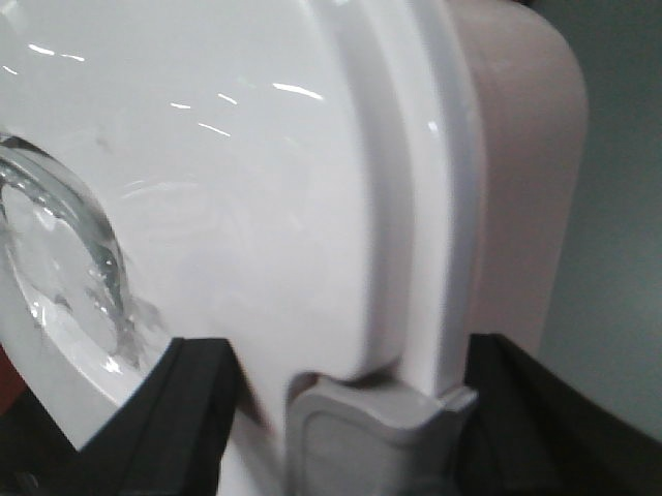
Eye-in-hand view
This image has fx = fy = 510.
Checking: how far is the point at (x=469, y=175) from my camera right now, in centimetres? 8.4 cm
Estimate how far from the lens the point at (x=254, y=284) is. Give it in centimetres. 10.3 cm
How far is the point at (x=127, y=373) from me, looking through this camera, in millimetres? 180 mm
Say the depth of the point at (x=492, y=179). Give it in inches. 3.6 in
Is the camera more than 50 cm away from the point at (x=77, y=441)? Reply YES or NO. NO
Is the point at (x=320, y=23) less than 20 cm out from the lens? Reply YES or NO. YES
